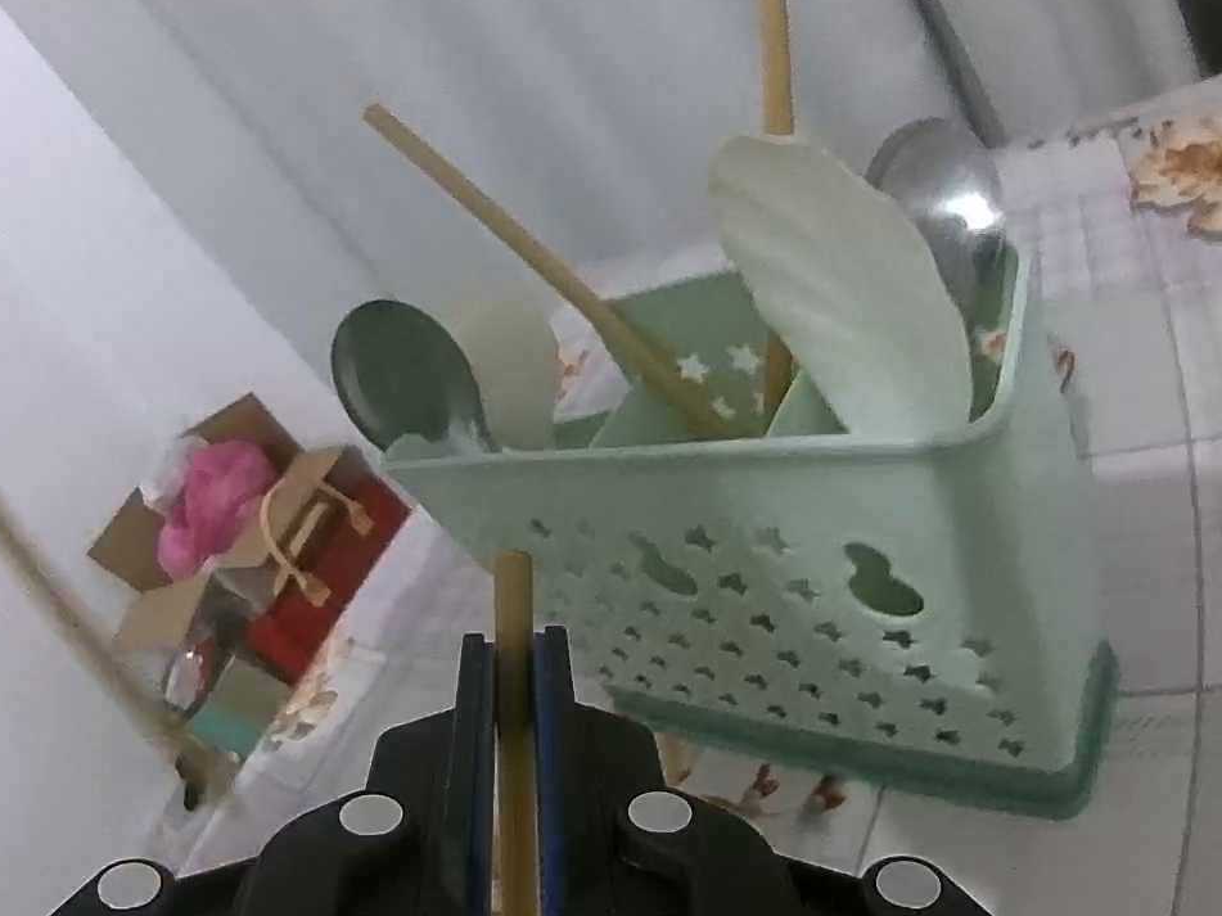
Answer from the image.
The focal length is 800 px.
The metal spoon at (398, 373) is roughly 0.042 m across.
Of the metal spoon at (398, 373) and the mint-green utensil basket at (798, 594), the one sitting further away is the metal spoon.
